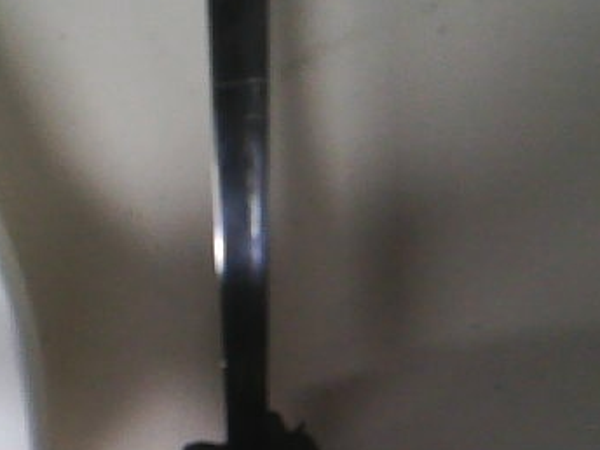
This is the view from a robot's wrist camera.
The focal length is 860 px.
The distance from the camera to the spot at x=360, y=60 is 11.3 centimetres.
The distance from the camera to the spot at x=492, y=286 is 11.8 centimetres.
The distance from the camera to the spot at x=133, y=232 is 12.0 centimetres.
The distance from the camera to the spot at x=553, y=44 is 11.0 centimetres.
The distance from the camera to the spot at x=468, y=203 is 11.6 centimetres.
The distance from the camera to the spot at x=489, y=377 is 12.2 centimetres.
